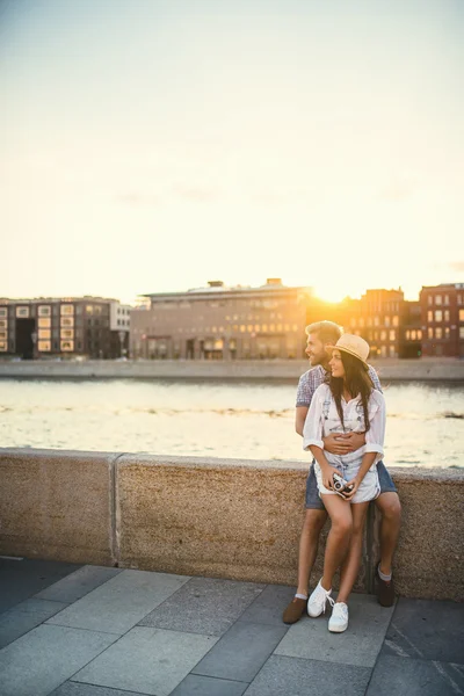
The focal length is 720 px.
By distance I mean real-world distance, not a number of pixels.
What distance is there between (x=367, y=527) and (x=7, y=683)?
90.6 inches

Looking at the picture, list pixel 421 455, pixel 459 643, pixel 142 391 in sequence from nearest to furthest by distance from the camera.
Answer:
pixel 459 643
pixel 421 455
pixel 142 391

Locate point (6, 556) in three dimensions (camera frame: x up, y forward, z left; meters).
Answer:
(-1.56, 5.41, 1.69)

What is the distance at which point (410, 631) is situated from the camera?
3912 millimetres

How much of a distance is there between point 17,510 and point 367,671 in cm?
301

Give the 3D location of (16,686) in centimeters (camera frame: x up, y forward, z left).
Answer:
(-156, 333, 99)

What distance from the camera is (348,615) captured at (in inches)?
164

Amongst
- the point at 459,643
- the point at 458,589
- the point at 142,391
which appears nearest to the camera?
the point at 459,643

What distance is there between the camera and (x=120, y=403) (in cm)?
4328

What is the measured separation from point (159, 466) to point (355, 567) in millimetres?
1556

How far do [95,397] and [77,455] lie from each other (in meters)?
44.1

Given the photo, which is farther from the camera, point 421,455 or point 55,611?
point 421,455

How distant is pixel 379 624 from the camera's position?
4039mm

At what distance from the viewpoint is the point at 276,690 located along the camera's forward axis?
3260 millimetres

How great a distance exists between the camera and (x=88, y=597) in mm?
4469

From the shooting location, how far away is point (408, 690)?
3229 millimetres

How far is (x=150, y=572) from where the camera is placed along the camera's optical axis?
198 inches

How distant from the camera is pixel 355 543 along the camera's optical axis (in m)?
4.27

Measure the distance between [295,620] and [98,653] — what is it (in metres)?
1.12

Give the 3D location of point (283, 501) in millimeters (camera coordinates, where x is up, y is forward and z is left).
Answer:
(-1022, 4797, -343)

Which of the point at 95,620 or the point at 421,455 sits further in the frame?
the point at 421,455

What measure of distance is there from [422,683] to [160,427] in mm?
26911

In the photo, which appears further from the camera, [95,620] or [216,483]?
[216,483]
